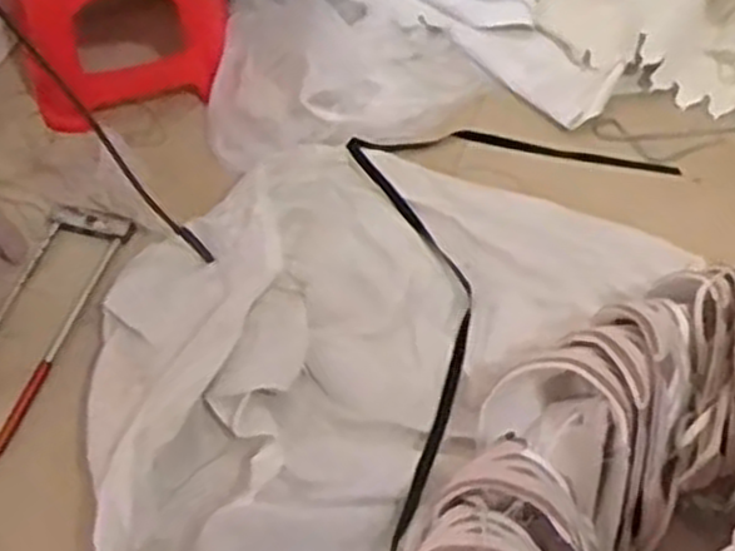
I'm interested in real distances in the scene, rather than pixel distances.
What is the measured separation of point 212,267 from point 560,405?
0.460m

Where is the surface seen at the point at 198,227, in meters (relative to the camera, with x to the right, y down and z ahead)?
(-0.219, -0.063, 1.202)

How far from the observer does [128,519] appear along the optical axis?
2.902 ft

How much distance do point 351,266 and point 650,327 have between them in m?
0.396

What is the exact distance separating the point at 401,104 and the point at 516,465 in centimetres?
64.0

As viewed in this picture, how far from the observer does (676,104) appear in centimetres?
137.5

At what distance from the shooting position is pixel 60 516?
96.3cm

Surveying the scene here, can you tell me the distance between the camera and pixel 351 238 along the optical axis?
3.938 ft

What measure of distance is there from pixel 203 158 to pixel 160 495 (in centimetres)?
59.0

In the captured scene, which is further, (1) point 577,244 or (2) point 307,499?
(1) point 577,244

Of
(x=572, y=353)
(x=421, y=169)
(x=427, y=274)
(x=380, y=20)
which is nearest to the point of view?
(x=572, y=353)

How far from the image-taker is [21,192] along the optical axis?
125.9cm

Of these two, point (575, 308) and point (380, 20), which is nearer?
point (575, 308)

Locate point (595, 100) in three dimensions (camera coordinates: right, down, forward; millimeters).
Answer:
(330, -253, 1366)

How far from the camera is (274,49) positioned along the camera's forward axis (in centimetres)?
139.6

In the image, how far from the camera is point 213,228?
3.910 feet

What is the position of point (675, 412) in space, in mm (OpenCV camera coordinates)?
(292, 130, 898)

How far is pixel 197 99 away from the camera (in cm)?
138.6

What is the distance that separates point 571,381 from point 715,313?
171 millimetres

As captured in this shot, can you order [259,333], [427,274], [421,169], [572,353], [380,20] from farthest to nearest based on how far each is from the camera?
[380,20]
[421,169]
[427,274]
[259,333]
[572,353]

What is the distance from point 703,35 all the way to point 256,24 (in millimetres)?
679

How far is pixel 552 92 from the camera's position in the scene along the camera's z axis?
1.373m

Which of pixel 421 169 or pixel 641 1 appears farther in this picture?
pixel 641 1
